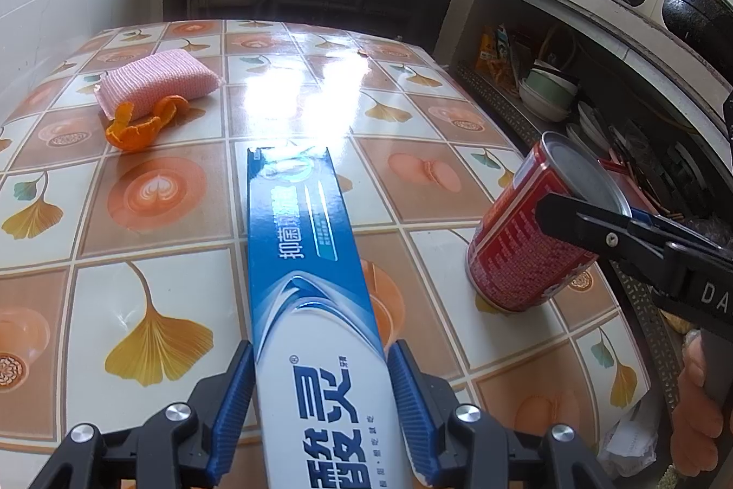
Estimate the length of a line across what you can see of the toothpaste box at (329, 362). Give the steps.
Physical size ≈ 4.4 cm
Endpoints: (255, 376), (385, 353)
Size in pixels = √((385 - 255)² + (376 - 353)²) = 132 px
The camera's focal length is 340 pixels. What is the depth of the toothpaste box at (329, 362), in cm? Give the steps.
Distance from the camera = focal length × physical size / size in pixels = 340 × 4.4 / 132 = 11.3 cm
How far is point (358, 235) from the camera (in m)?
0.188
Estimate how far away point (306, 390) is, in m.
0.099
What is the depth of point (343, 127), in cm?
25.4
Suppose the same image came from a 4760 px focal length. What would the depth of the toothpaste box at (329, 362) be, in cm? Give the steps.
Distance from the camera = focal length × physical size / size in pixels = 4760 × 4.4 / 132 = 158.7 cm
